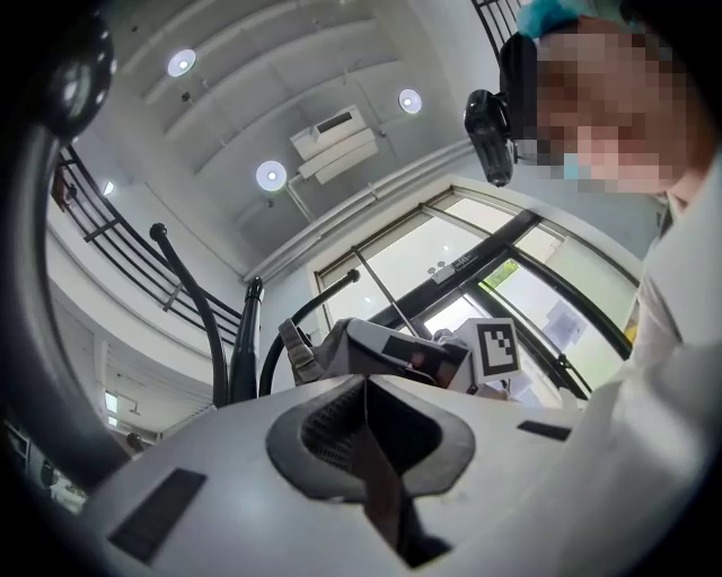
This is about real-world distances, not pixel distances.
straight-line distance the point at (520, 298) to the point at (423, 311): 1.1 meters.
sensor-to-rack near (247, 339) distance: 0.2 meters.
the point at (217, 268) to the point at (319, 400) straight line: 3.7 meters.
